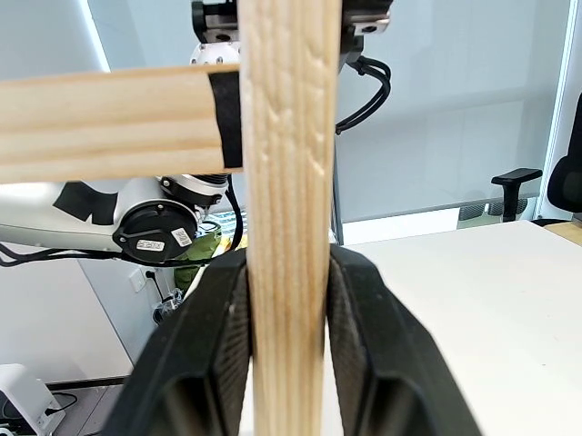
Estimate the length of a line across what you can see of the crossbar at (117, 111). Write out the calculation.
True size ≈ 3.0 cm
Endpoints: (116, 72), (121, 177)
Size in the image = sqrt((121 - 116)^2 + (177 - 72)^2) = 105 px
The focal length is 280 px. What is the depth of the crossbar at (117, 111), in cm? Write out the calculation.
Distance from the camera = focal length * true size / size in the image = 280 * 3.0 / 105 = 8.0 cm
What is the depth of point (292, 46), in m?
0.065
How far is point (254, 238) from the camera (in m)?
0.075
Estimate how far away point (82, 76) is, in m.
0.081
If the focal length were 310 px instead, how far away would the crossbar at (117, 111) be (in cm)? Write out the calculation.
Distance from the camera = focal length * true size / size in the image = 310 * 3.0 / 105 = 8.9 cm
